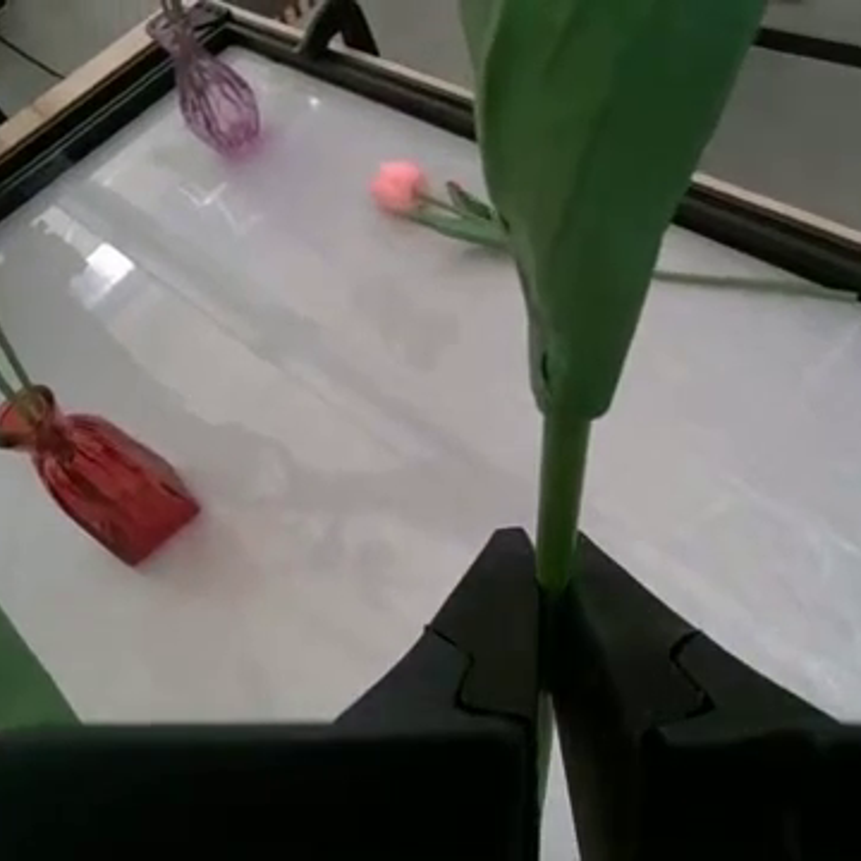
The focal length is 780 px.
The maximum extent of the red vase is roughly 11.5 cm.
The red vase has a width of 5.0 cm.
The stem at (565, 429) has a depth from the camera of 8.7 cm.
